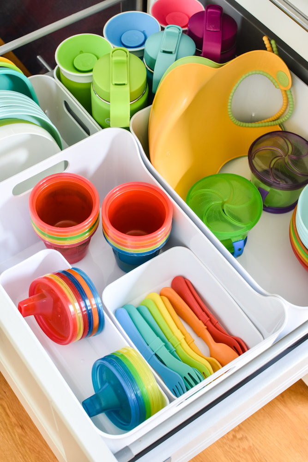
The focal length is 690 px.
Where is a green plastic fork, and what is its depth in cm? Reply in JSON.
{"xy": [162, 349], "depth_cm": 81.9}
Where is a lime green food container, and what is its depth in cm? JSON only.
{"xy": [226, 207], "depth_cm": 90.0}
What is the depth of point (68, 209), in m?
0.888
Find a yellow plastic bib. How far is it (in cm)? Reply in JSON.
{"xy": [207, 118], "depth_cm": 93.8}
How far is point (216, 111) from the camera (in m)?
0.943
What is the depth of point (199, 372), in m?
0.802
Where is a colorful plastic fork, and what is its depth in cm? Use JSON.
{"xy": [150, 355], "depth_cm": 81.4}
